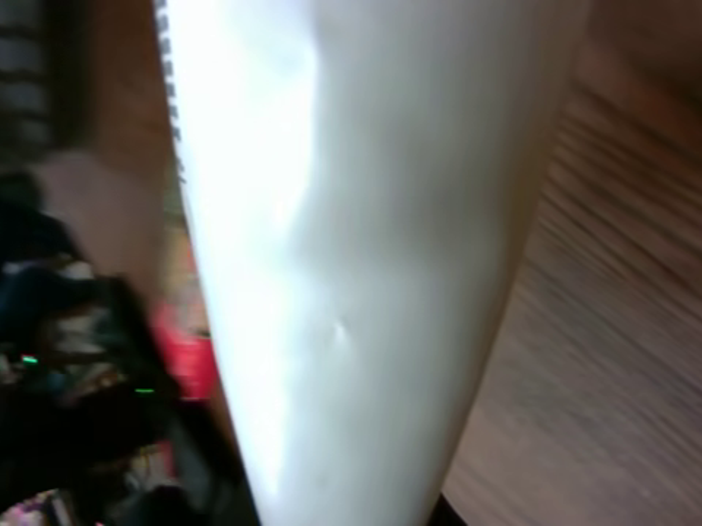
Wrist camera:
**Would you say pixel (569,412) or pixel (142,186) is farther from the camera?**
That's pixel (142,186).

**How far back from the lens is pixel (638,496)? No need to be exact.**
Maybe 159 millimeters.

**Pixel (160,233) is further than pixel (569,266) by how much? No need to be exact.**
My estimate is 220 millimeters.

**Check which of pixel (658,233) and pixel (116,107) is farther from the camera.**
Pixel (116,107) is farther.

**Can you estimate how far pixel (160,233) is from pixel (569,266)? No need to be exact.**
Around 316 millimeters, point to point.

